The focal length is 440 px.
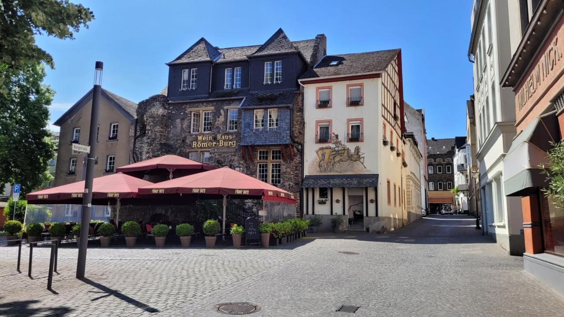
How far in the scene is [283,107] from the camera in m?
29.3

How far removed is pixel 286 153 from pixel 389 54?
10771mm

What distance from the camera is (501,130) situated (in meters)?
15.7

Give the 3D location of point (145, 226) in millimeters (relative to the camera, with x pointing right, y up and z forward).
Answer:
(-6245, -3087, 19953)

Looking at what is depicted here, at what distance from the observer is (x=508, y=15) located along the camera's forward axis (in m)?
16.2

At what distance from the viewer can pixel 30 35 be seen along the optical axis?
820 cm

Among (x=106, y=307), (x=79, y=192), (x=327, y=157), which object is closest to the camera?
(x=106, y=307)

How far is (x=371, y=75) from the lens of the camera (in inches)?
1114

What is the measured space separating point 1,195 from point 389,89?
35.8m

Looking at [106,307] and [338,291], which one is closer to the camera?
[106,307]

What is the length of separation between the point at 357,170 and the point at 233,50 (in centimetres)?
1568

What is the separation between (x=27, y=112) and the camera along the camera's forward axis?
34062 millimetres

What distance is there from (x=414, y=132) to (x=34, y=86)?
139 feet

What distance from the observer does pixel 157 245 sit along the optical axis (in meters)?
17.4

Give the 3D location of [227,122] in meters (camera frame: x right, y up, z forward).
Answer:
(-3.93, 2.63, 31.59)

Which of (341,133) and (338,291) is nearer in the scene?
(338,291)

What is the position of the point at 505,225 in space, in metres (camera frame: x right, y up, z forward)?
(8.35, -2.50, 16.36)

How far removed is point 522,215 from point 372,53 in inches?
778

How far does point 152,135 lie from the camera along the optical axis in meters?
32.5

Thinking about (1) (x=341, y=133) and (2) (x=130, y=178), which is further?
(1) (x=341, y=133)

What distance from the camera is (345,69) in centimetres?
2964

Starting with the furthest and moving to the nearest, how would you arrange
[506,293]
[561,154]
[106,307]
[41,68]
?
[41,68], [506,293], [106,307], [561,154]

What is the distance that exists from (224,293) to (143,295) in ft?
4.80
